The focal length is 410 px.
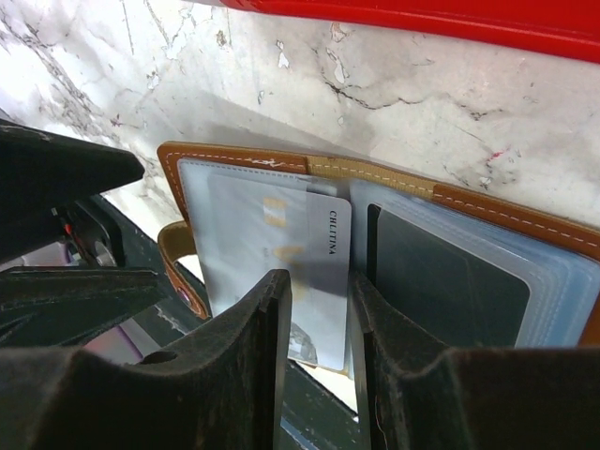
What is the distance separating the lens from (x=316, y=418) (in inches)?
8.97

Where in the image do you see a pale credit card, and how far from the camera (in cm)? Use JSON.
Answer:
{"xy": [252, 234], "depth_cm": 15.6}

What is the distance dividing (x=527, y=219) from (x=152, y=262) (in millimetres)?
257

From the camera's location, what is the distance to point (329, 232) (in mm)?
137

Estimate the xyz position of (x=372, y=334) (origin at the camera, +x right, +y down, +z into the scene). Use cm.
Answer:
(1.5, 2.3, 8.5)

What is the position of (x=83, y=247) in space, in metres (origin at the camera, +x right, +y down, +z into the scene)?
(-0.188, 0.020, 0.370)

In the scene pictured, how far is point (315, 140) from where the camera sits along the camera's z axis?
138 millimetres

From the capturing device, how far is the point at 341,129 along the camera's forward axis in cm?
12.9

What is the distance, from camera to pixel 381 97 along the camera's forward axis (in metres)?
0.114

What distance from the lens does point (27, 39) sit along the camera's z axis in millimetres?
273

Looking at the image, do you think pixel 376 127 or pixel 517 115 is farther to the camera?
pixel 376 127

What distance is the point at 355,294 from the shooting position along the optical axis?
11.8 centimetres

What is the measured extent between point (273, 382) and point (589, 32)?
0.107 metres

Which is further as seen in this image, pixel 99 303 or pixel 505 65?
pixel 99 303

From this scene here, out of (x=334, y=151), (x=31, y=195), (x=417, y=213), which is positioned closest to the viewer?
(x=417, y=213)

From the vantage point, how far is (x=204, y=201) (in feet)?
0.529

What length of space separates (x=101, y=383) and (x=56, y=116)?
314mm

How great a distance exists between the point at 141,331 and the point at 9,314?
0.899 feet
